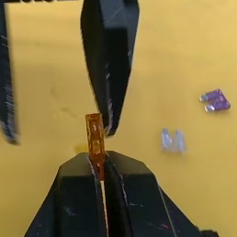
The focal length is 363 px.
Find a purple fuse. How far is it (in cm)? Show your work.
Location: (214, 105)
Edge pixels: (204, 105), (226, 97)
Size in pixels = √((226 − 204)² + (105 − 97)²) = 23 px
Physical size ≈ 1.9 cm
Depth = focal length × physical size ÷ size in pixels = 363 × 1.9 ÷ 23 = 30.0 cm
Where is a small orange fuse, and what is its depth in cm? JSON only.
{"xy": [93, 134], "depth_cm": 10.0}
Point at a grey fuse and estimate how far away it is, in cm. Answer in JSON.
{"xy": [173, 140], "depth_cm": 25.9}
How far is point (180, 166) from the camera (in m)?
0.249
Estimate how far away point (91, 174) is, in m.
0.078
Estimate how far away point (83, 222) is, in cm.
6.6
